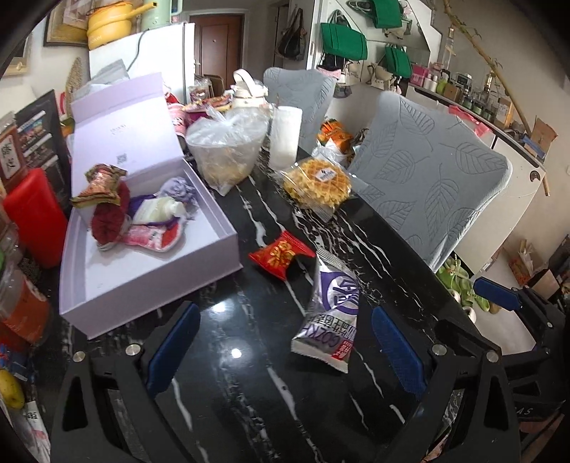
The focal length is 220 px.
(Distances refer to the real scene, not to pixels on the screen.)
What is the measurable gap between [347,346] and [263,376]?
0.08 metres

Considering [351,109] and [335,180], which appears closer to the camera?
[335,180]

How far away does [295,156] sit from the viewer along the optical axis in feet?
1.33

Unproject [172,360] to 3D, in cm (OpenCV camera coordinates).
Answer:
(-4.6, 5.0, 7.2)

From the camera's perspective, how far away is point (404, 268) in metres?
0.28

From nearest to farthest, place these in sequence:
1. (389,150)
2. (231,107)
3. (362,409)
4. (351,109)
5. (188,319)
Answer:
(188,319), (362,409), (231,107), (389,150), (351,109)

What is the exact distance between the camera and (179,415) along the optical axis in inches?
5.34

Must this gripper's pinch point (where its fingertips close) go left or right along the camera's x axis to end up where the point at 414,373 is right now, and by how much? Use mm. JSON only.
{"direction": "right", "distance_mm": 49}

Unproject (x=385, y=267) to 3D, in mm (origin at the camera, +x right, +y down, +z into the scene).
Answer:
(141, 36, 278)

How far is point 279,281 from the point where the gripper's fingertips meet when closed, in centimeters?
12.2

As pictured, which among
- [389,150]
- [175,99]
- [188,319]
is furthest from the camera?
[175,99]

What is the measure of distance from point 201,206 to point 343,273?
0.23 m

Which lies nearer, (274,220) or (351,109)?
(274,220)

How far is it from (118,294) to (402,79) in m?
2.90

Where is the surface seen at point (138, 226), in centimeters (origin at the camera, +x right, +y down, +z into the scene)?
(-21.9, -2.2, 27.7)

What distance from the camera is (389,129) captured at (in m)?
0.52

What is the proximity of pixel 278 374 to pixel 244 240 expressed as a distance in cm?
17.6

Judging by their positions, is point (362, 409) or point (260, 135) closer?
point (362, 409)

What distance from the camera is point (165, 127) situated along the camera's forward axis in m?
0.33

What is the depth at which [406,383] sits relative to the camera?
6.3 cm

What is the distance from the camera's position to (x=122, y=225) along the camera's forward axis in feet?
0.84

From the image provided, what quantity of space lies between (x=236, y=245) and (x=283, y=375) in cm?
14.1

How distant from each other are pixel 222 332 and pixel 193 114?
484mm

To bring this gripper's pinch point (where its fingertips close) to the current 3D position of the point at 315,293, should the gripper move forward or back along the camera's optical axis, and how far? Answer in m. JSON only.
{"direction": "forward", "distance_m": 0.085}

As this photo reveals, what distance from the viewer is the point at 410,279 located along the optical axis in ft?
0.87

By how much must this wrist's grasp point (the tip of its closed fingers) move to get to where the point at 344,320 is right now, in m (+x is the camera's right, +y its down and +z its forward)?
(0.054, 0.036, 0.050)

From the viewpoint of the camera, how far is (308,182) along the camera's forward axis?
31.4cm
